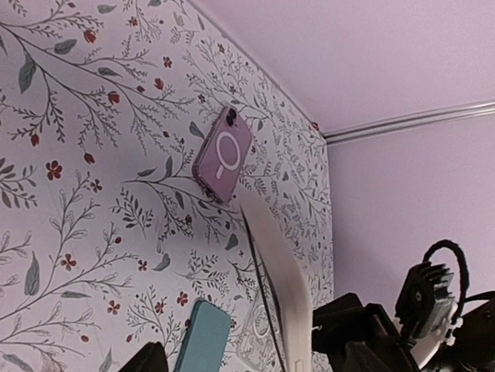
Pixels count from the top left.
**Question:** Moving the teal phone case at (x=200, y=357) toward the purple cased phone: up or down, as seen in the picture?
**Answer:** up

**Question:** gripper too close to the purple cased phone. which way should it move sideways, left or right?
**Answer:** right

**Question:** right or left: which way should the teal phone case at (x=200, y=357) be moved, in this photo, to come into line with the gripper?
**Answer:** right

